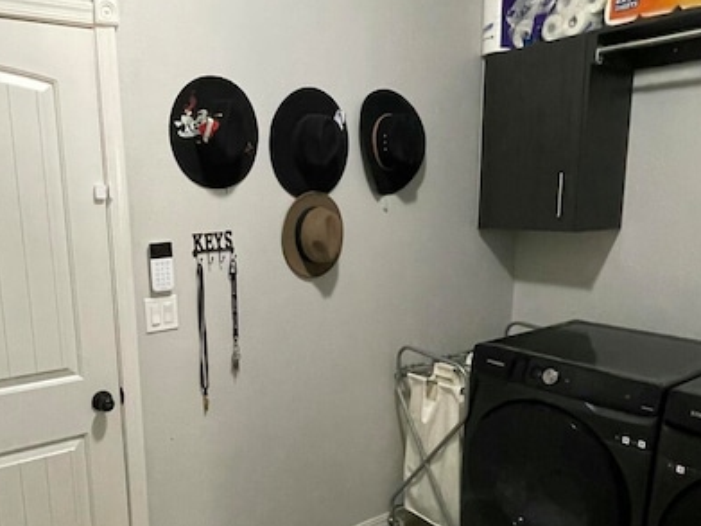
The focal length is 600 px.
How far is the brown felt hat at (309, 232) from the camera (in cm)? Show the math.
Opposite edges: (311, 192), (311, 282)
Actual size ~ 34.5 cm
Apparent size = 282 - 192 = 90 px
Depth = focal length * actual size / apparent size = 600 * 34.5 / 90 = 230.0 cm
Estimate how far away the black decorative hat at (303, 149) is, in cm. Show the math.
Opposite edges: (308, 87), (308, 194)
Actual size ~ 39.5 cm
Apparent size = 194 - 87 = 107 px
Depth = focal length * actual size / apparent size = 600 * 39.5 / 107 = 221.5 cm
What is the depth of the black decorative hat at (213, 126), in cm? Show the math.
Opposite edges: (213, 76), (213, 191)
Actual size ~ 39.2 cm
Apparent size = 191 - 76 = 115 px
Depth = focal length * actual size / apparent size = 600 * 39.2 / 115 = 204.5 cm
